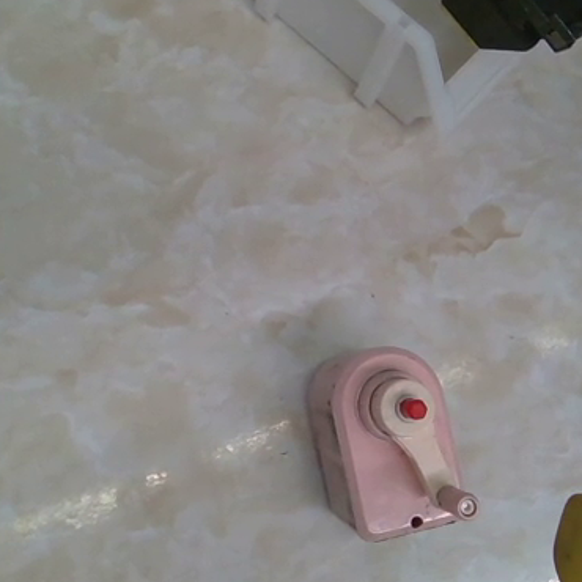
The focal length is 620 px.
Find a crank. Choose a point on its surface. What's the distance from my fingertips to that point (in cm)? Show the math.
Where the fingertips would meet: pixel (251, 522), depth ~ 9.4 cm
Crank: pixel (390, 441), depth ~ 28.2 cm
Ahead = object depth - fingertip depth = 28.2 - 9.4 = 18.8 cm
Right of the fingertips ~ 6.5 cm
Down from the fingertips ~ 3.2 cm
Distance = sqrt(ahead**2 + right**2 + down**2) = sqrt(18.8**2 + 6.5**2 + 3.2**2) = 20.1 cm
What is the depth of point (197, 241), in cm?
37.4
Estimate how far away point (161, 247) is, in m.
0.372
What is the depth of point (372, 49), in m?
0.360
